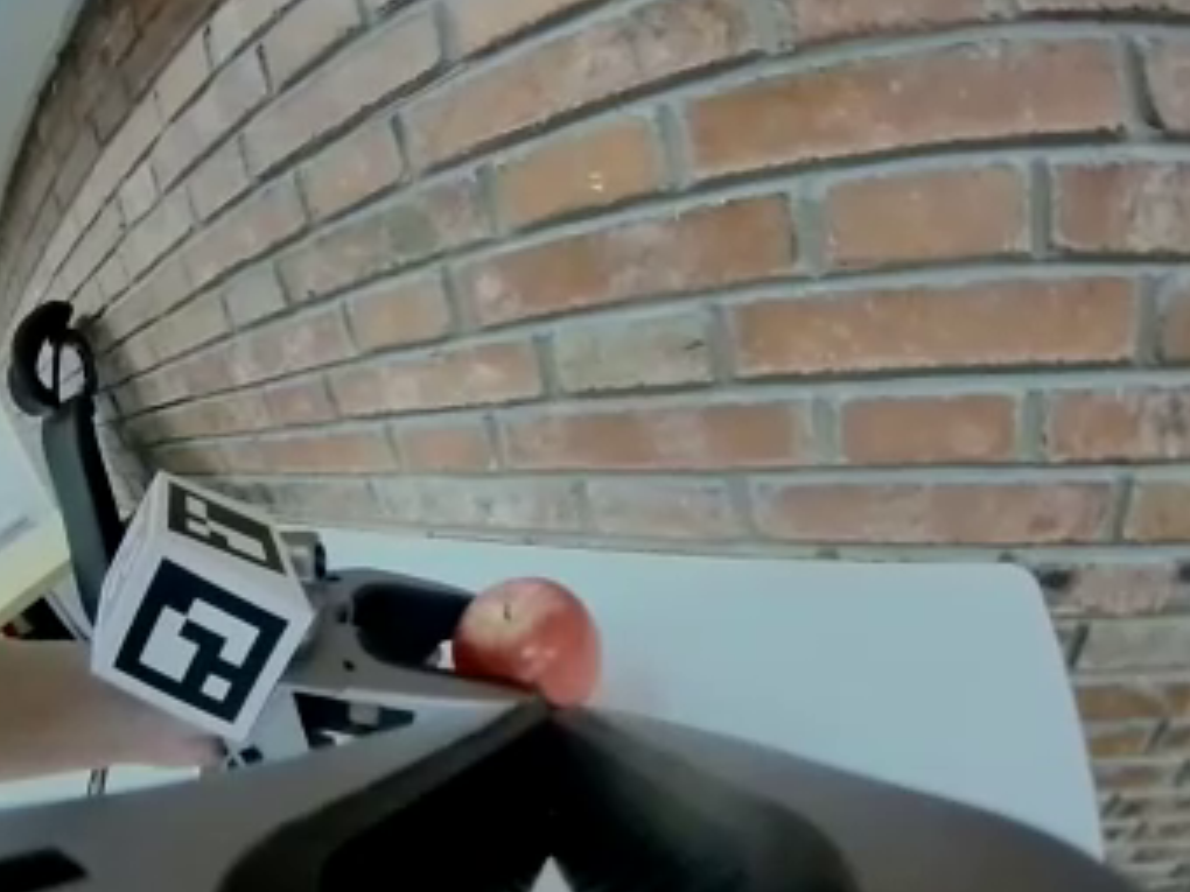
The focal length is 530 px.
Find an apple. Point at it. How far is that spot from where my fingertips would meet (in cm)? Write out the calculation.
Where the fingertips would meet: at (545, 702), depth ≈ 10.7 cm
Apple: at (523, 634), depth ≈ 25.3 cm
Forward = object depth − fingertip depth = 25.3 − 10.7 = 14.6 cm
Right of the fingertips ≈ -2.0 cm
Down from the fingertips ≈ 3.7 cm
Straight-line distance = √(forward² + right² + down²) = √(14.6² + (-2.0)² + 3.7²) = 15.2 cm
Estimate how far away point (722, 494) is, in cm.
35.2
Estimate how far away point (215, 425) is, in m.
0.611
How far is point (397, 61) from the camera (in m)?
0.298
